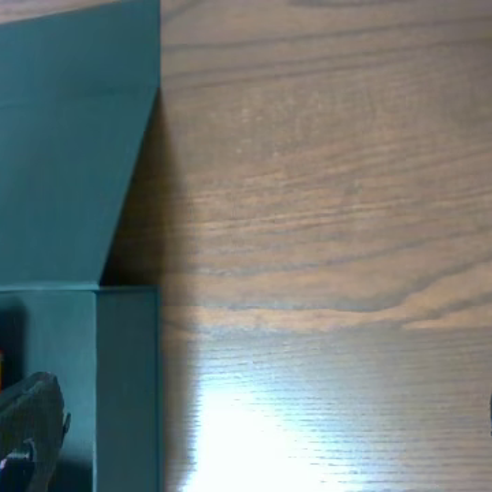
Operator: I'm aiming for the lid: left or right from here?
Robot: left
